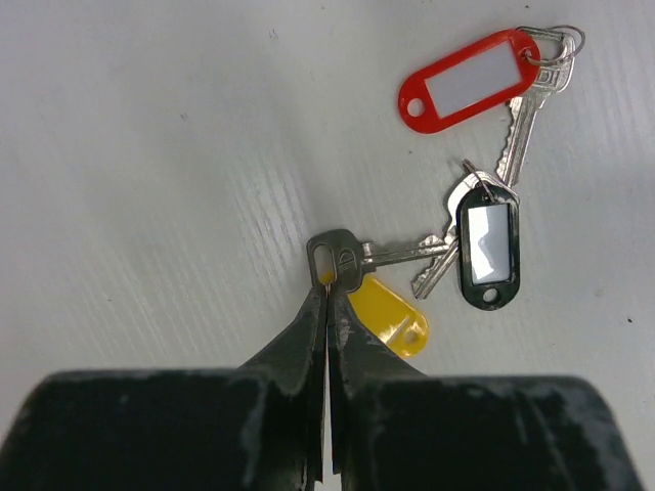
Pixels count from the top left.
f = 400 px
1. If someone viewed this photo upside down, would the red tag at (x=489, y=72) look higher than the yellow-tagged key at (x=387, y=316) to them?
no
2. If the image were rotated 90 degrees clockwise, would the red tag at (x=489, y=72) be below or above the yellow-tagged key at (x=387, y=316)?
below
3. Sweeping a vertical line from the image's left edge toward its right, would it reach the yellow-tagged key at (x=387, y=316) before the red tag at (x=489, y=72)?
yes
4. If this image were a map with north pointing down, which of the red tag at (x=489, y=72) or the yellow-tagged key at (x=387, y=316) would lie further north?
the yellow-tagged key
